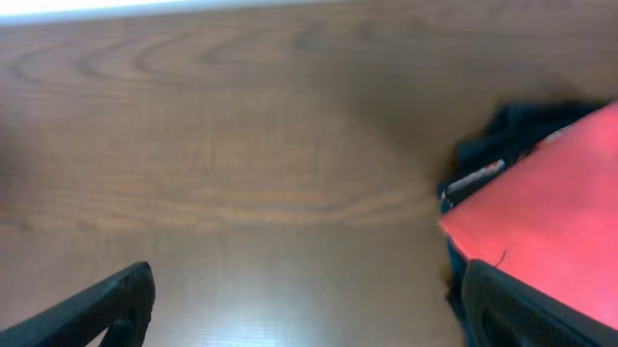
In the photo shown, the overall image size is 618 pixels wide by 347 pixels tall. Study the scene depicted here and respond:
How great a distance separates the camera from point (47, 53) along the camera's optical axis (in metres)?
0.486

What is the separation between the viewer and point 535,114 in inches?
14.60

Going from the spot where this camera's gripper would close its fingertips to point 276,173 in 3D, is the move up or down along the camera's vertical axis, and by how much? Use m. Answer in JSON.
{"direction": "up", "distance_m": 0.034}

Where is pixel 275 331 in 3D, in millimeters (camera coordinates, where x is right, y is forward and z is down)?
(-35, 356, 182)

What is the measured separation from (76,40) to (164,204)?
0.316 m

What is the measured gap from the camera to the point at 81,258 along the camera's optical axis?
39.6 cm

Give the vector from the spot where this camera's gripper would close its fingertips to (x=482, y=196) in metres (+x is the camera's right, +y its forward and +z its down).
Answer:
(0.163, 0.192, -0.013)

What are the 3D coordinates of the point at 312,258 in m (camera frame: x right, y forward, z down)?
(0.007, 0.374, 0.104)

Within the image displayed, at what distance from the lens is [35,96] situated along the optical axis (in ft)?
1.530

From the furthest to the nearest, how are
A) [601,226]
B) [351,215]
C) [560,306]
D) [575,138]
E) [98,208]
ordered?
[98,208] → [351,215] → [575,138] → [601,226] → [560,306]

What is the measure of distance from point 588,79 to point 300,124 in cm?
37.9

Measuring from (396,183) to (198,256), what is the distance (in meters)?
0.261

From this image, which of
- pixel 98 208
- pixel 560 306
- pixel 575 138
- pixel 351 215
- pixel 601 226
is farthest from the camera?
pixel 98 208

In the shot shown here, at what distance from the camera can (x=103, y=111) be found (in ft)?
1.476

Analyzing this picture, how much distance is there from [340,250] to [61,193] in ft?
1.254

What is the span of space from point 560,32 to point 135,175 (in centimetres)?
61.1

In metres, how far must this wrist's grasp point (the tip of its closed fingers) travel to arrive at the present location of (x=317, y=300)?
0.290

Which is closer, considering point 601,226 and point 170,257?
point 601,226

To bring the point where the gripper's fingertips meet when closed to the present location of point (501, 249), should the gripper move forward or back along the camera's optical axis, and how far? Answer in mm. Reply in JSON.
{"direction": "forward", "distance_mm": 167}

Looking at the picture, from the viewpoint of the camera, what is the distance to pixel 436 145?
398 millimetres

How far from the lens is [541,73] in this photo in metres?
0.412

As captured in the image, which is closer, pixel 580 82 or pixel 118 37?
pixel 580 82

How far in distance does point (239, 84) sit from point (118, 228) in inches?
9.89

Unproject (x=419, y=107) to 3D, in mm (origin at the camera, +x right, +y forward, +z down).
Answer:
(150, 413, -85)

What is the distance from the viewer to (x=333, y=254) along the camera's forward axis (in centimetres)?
37.3

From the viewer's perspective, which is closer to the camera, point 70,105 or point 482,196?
point 482,196

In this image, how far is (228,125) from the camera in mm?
428
